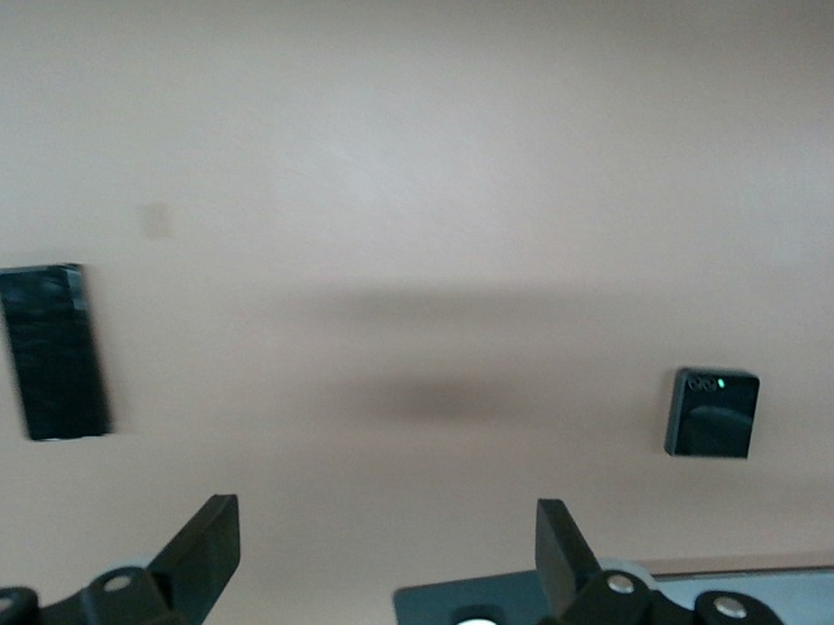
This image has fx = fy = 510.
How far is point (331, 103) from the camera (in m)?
0.415
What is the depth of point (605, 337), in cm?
45.5
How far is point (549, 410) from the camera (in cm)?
46.7
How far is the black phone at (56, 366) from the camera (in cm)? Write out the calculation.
Physical size ≈ 15.7 cm
Edge pixels: (38, 267), (70, 438)
Size in pixels = sqrt((70 - 38)^2 + (438 - 267)^2) = 174 px
Depth = focal length * physical size / size in pixels = 510 * 15.7 / 174 = 46.0 cm
